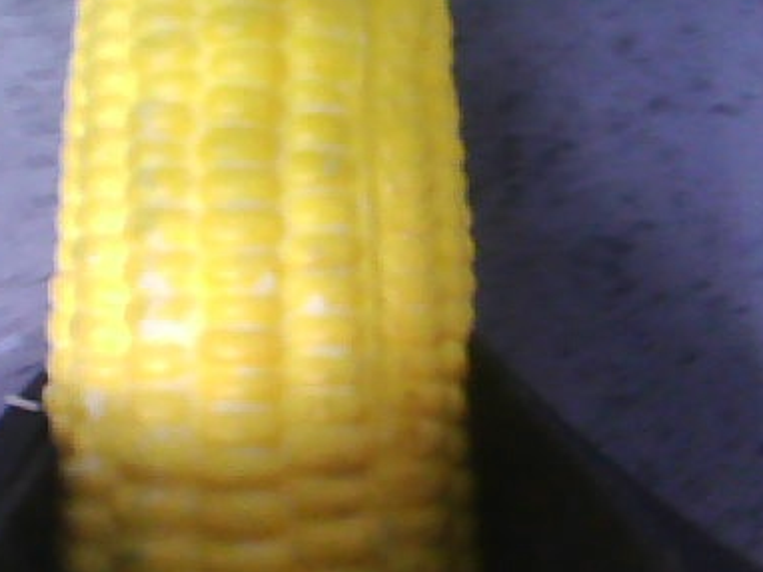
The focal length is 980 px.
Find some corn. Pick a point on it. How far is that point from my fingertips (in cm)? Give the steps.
Where the fingertips would meet: pixel (278, 439), depth ≈ 11.7 cm
Corn: pixel (260, 215), depth ≈ 8.8 cm
Ahead = object depth - fingertip depth = 8.8 - 11.7 = -2.9 cm
Right of the fingertips ≈ -0.2 cm
Down from the fingertips ≈ -2.8 cm
Straight-line distance = √(ahead² + right² + down²) = √((-2.9)² + (-0.2)² + (-2.8)²) = 4.0 cm
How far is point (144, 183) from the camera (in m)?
0.09
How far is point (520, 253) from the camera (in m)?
0.15
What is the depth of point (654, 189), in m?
0.16
